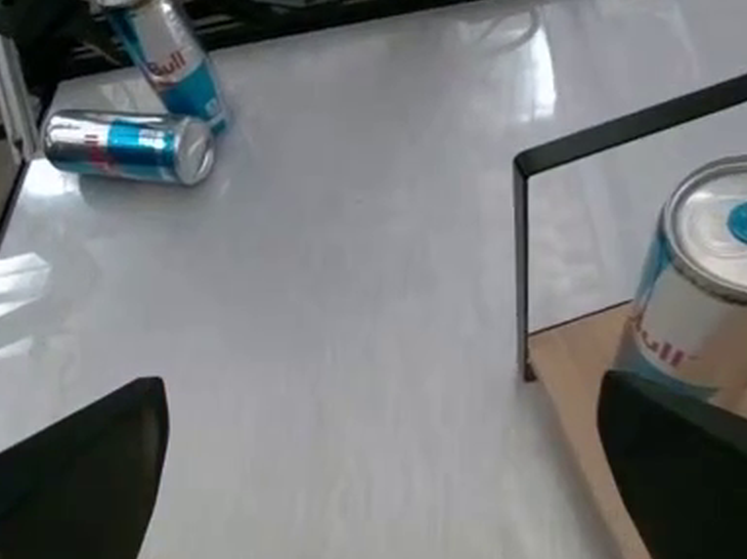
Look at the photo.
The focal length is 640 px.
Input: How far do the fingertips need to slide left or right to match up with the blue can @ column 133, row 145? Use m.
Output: 0.15 to the left
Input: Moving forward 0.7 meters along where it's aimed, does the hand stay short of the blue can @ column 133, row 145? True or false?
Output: False.
